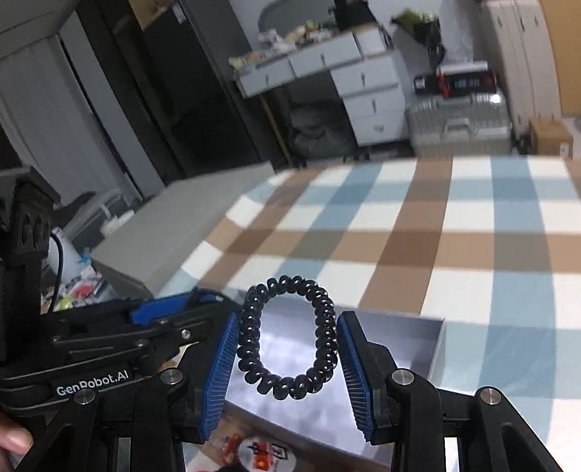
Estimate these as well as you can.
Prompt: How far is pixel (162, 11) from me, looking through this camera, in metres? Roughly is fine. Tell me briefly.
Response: From the viewpoint of this photo, pixel (162, 11) is 1.51 metres away.

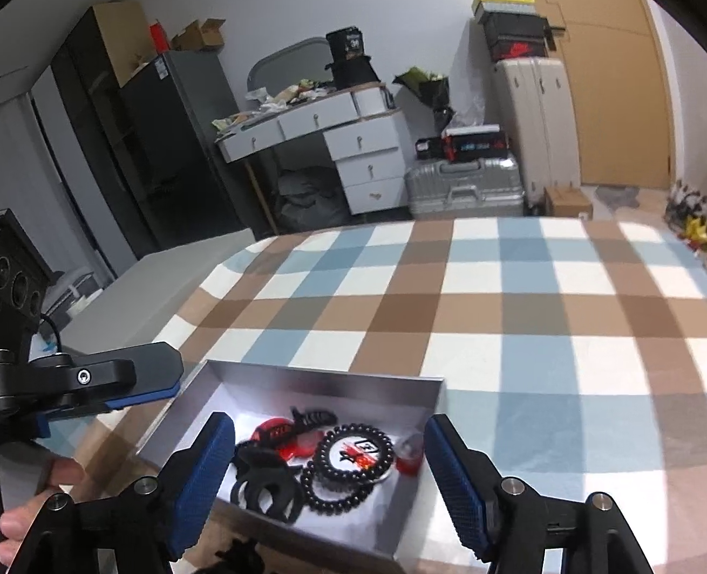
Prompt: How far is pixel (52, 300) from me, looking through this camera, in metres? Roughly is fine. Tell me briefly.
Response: From the viewpoint of this photo, pixel (52, 300) is 1.15 metres away.

